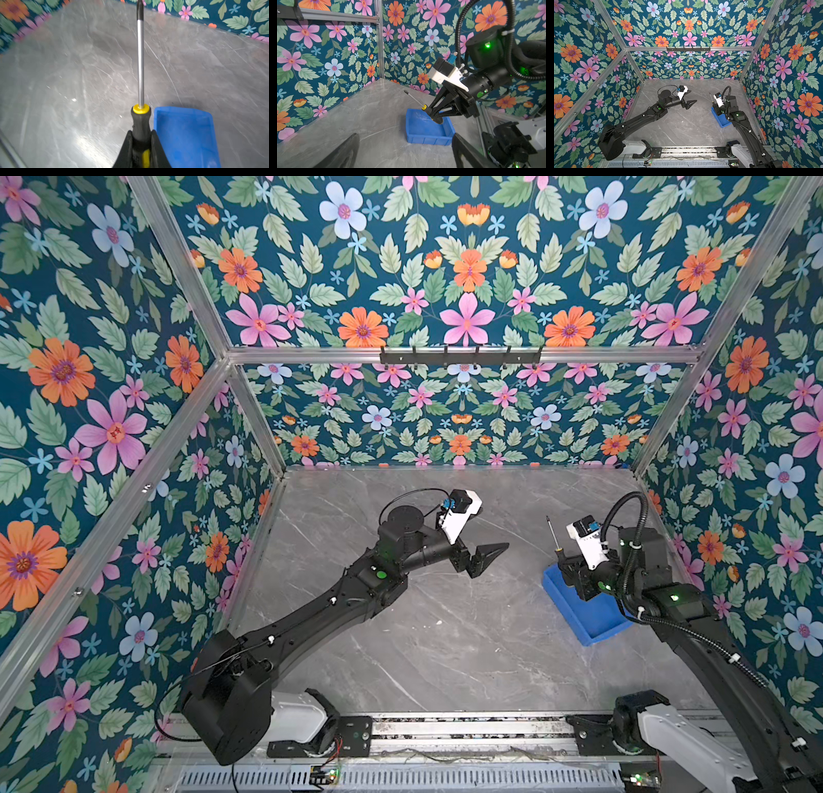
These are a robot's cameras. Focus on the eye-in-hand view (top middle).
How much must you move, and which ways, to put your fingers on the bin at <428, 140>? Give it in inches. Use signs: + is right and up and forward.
[+3.6, -10.7, +7.1]
